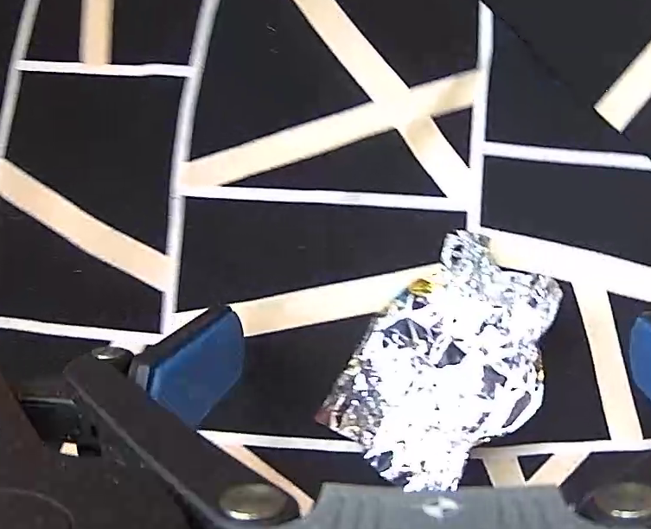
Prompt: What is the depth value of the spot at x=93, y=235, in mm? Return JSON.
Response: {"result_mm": 184}

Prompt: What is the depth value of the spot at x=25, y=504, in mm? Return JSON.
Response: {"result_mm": 59}

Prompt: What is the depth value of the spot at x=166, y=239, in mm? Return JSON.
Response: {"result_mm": 181}

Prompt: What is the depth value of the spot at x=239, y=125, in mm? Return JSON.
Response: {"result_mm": 179}

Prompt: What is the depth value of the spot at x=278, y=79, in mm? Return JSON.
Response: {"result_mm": 178}

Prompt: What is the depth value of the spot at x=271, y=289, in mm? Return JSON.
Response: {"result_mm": 177}

